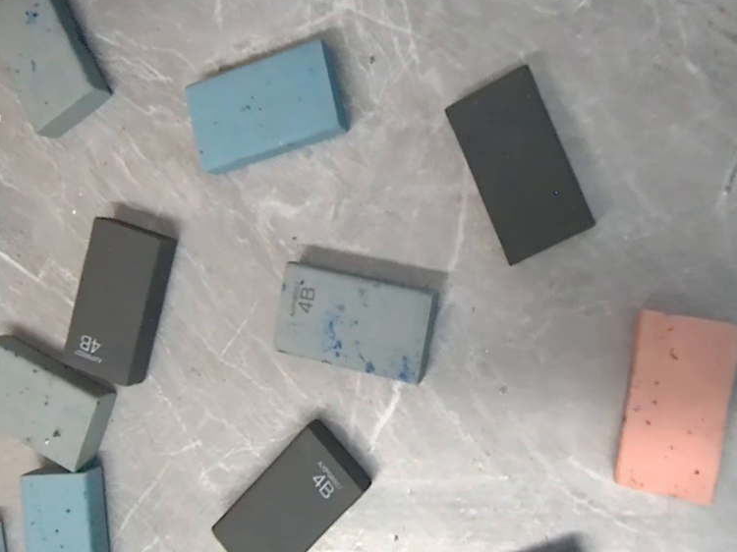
Operator: Compared to the light blue eraser at (264,109), does the pink eraser at (684,351) lie to the left or the right in this wrist-camera image?
Robot: right
Operator: Which direction on screen, down or up, brings the pink eraser at (684,351) to the light blue eraser at (264,109)?
Robot: up
Operator: Is the pink eraser at (684,351) too wide for fingers limited to a 0.01m opening? (Y/N)
Robot: Y
Operator: In the robot's view, is the light blue eraser at (264,109) narrower than 0.04m? (Y/N)
Robot: Y
